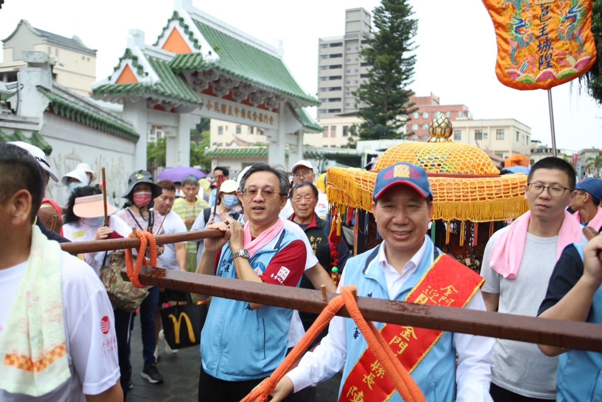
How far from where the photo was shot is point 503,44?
338 centimetres

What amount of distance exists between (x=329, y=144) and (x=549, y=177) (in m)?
52.8

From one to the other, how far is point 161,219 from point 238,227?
90.4 inches

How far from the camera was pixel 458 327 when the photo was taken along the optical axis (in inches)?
44.6

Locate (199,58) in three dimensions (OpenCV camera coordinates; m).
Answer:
(-2.33, -3.28, 10.98)

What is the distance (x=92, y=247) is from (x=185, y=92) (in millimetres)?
9638

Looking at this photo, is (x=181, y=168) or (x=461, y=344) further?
(x=181, y=168)

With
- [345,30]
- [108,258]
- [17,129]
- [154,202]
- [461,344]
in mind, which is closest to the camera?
[461,344]

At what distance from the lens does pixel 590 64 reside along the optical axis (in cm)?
308

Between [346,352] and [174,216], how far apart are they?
117 inches

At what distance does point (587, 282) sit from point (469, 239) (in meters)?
1.59

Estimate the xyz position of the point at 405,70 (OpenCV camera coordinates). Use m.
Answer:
(6.01, -7.50, 27.48)

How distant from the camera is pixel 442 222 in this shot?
308 cm

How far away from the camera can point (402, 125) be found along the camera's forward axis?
28.0m

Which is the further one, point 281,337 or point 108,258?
point 108,258

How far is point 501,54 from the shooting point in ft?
11.2

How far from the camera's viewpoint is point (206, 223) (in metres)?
4.15

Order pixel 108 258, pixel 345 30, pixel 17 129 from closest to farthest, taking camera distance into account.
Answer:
pixel 108 258
pixel 17 129
pixel 345 30

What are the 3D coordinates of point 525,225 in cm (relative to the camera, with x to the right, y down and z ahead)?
(111, 12, 237)

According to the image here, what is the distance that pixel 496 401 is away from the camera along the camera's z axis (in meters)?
2.28

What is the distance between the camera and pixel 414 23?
88.7 feet

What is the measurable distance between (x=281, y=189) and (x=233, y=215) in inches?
101

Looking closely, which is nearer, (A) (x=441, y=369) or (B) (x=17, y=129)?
(A) (x=441, y=369)
